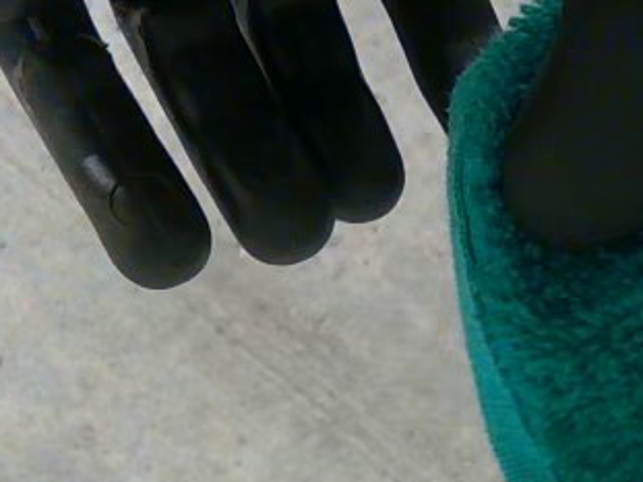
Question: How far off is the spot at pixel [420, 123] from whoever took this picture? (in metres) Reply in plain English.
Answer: Seen from the camera, the spot at pixel [420, 123] lies at a depth of 0.748m.

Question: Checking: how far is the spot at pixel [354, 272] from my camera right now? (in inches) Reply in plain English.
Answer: The depth of the spot at pixel [354, 272] is 27.2in.

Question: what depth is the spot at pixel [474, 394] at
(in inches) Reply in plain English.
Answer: Measured from the camera, the spot at pixel [474, 394] is 26.6in away.

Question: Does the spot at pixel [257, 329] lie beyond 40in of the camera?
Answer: Nope

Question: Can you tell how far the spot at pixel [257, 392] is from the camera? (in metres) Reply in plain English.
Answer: The spot at pixel [257, 392] appears at a camera distance of 0.644m.

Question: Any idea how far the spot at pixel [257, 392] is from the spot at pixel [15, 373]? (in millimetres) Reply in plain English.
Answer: A straight line from the spot at pixel [257, 392] to the spot at pixel [15, 373] would be 181mm long.

